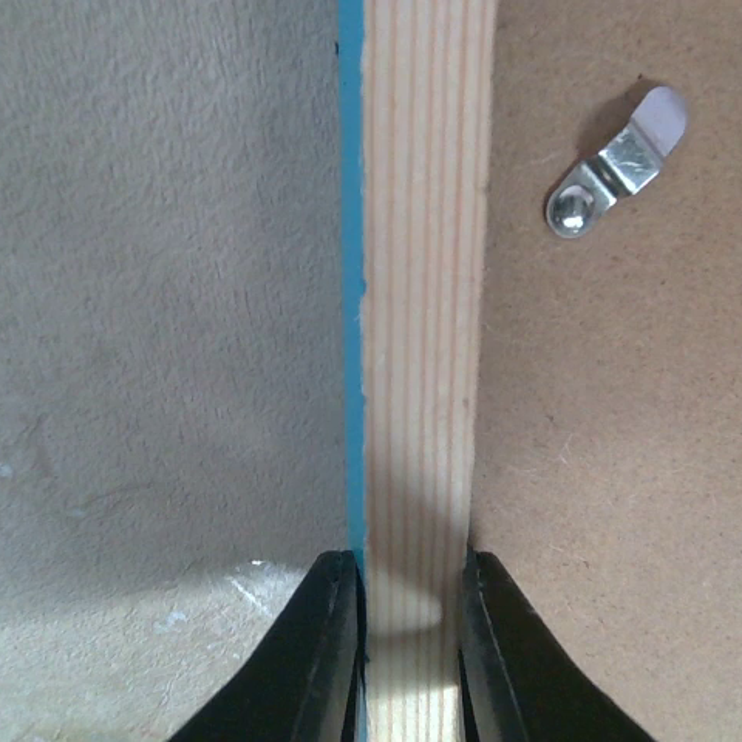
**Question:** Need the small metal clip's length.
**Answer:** I'd put the small metal clip at 25 mm.

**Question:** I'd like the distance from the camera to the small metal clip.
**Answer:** Roughly 82 mm.

